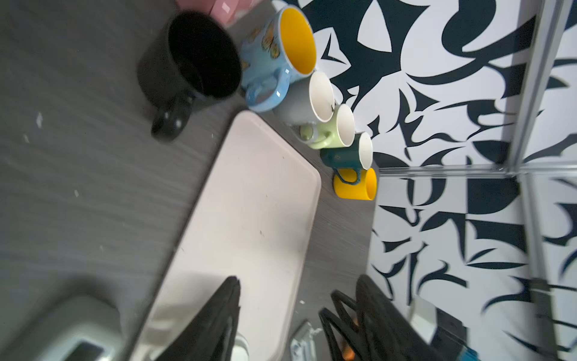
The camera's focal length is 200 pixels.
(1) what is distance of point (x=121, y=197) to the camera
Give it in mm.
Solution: About 222 millimeters.
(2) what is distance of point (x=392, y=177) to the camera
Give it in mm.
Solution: About 928 millimeters.
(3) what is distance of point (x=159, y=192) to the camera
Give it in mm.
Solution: About 249 millimeters.
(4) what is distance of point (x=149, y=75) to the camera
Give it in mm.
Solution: About 216 millimeters.
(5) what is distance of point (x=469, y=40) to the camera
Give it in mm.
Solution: About 406 millimeters.
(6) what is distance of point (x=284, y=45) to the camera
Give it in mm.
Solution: About 321 millimeters.
